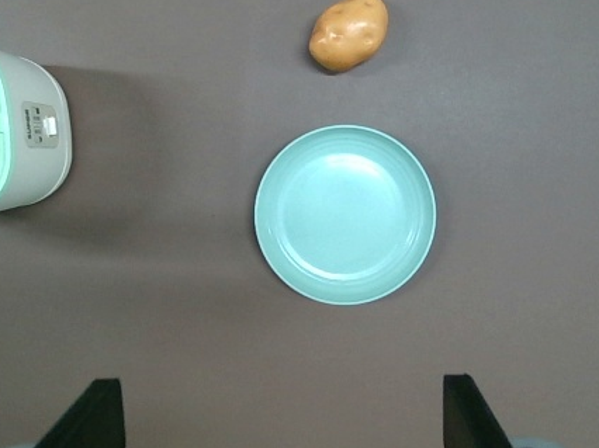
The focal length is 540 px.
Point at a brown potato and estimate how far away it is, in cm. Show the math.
Pixel: (349, 30)
Edges: (313, 54), (385, 11)
Span in pixels = sqrt((385 - 313)**2 + (54 - 11)**2) = 84 px
Physical span ~ 8.7 cm
Depth = focal length * physical span / span in pixels = 540 * 8.7 / 84 = 55.9 cm
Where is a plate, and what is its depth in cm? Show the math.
Pixel: (346, 198)
Edges: (255, 214), (435, 214)
Span in pixels = 435 - 255 = 180 px
Physical span ~ 19.8 cm
Depth = focal length * physical span / span in pixels = 540 * 19.8 / 180 = 59.4 cm
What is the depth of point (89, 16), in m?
0.600
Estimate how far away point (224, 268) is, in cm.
62.1
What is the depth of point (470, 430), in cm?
10.9
